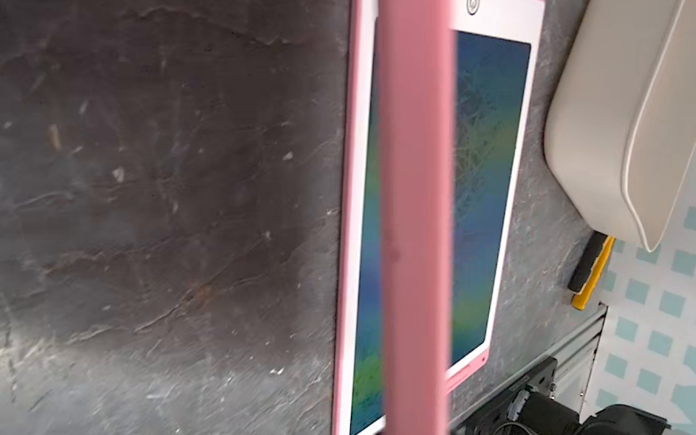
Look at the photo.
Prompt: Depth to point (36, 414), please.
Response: about 17.4 cm

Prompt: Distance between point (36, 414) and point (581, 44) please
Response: about 42.8 cm

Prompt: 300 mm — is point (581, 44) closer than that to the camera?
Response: nope

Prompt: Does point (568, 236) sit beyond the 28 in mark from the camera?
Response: nope

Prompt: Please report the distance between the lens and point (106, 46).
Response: about 17.1 cm

